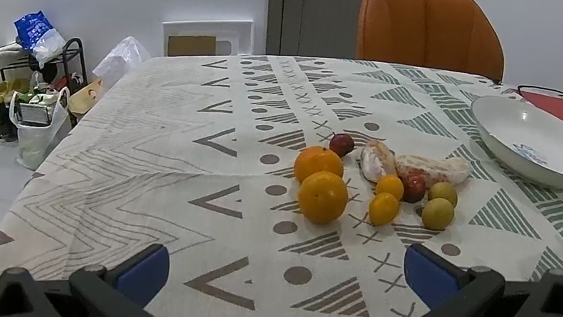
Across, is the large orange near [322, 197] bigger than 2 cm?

Yes

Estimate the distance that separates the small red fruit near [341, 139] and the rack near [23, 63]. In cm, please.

The Euclidean distance from the small red fruit near [341, 139] to the rack near [23, 63] measures 193.5 cm.

